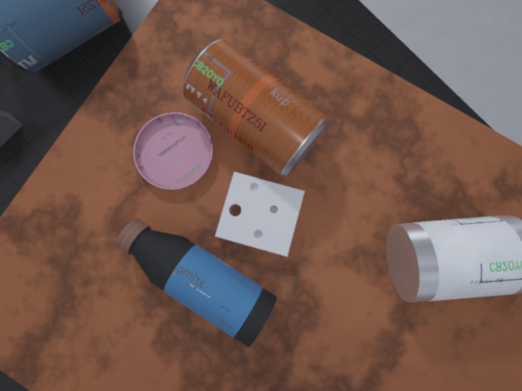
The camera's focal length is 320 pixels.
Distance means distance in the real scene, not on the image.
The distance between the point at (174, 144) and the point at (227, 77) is 96 mm.
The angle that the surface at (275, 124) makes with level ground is 16°.
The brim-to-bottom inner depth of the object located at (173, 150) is 9 mm.
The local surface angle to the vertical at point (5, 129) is 0°.
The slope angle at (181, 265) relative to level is 18°.
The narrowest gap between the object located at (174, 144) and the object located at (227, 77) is 11 mm.
